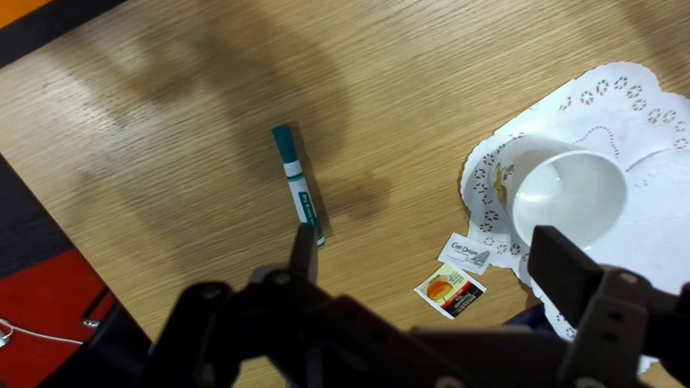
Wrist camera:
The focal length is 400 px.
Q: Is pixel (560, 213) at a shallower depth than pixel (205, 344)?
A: no
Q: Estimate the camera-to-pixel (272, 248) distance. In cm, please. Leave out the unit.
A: 44.3
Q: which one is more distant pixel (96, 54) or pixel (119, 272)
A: pixel (119, 272)
